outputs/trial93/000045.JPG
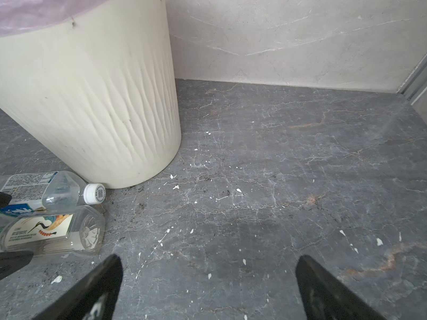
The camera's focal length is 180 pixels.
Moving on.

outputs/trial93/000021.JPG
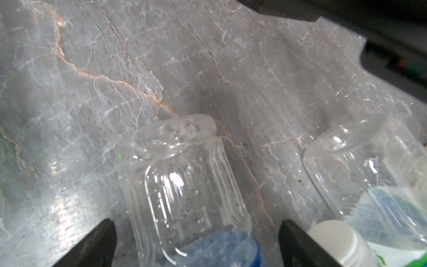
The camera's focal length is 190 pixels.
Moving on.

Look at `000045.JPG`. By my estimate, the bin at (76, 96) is 180 mm from the camera.
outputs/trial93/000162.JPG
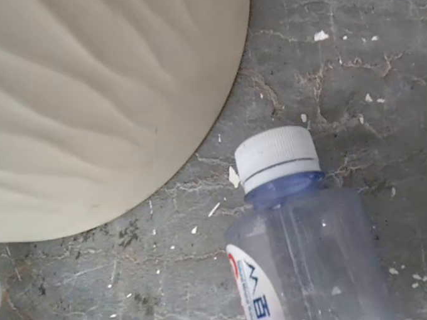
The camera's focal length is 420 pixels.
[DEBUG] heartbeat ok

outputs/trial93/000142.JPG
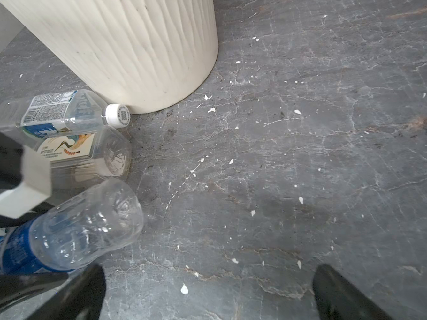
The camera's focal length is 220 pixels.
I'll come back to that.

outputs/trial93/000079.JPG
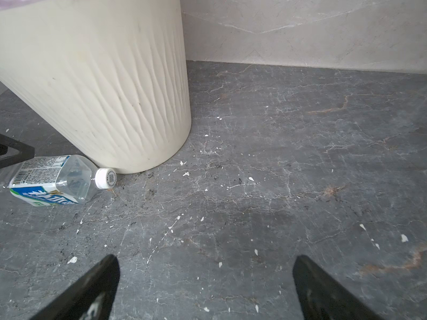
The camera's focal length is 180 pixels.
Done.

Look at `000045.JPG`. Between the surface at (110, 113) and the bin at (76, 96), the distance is 36 mm.
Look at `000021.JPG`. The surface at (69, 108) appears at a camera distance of 128 mm.
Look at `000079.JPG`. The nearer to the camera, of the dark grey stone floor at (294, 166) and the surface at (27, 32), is the surface at (27, 32).
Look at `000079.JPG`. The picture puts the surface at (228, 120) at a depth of 380 mm.
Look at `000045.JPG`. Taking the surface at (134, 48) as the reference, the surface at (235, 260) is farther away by 62 mm.
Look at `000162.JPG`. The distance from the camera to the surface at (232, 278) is 197 mm.
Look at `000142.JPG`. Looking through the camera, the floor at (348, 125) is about 246 mm away.
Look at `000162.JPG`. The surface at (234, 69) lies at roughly 210 mm from the camera.
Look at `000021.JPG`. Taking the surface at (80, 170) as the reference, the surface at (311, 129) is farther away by 76 mm.
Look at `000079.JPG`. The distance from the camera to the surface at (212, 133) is 364 mm.
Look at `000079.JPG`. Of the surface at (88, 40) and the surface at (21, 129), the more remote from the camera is the surface at (21, 129).
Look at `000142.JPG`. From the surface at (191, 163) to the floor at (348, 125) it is 188 mm.
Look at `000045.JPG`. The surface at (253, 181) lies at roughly 324 mm from the camera.
